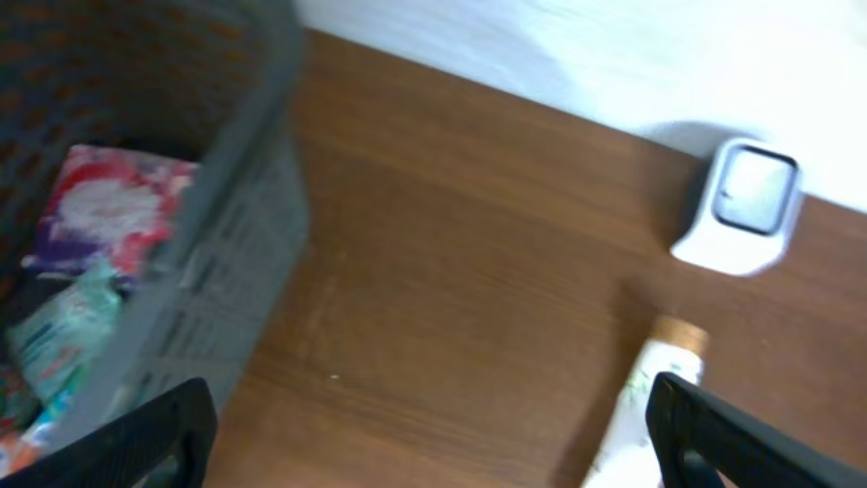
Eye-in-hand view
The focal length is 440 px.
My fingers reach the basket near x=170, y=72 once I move 21.6 centimetres to the left, 4.2 centimetres up and 31.1 centimetres forward.
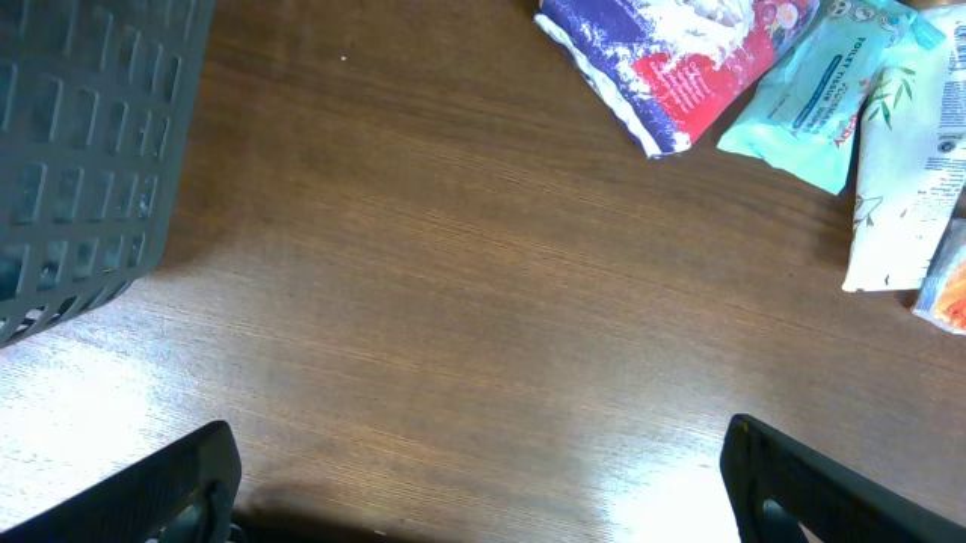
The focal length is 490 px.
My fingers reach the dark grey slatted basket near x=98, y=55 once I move 18.1 centimetres to the left, 6.4 centimetres up and 17.9 centimetres forward.
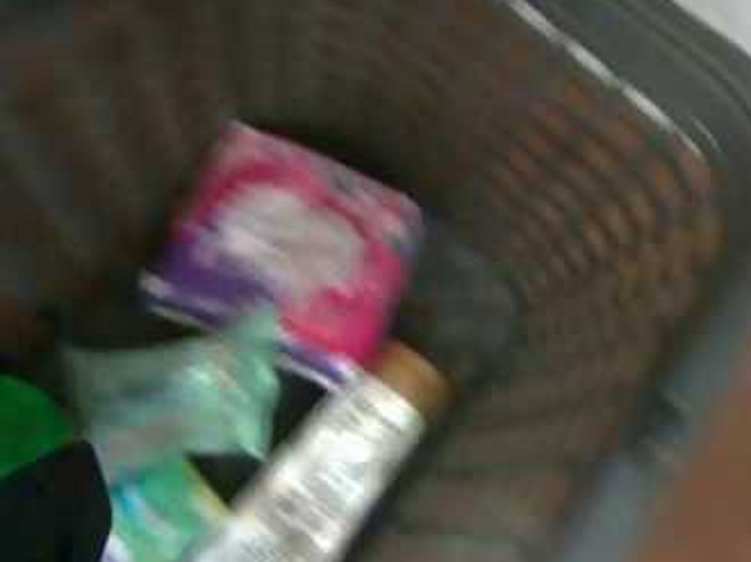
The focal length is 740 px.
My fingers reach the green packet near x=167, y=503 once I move 16.7 centimetres to the left, 24.4 centimetres down and 22.0 centimetres forward.
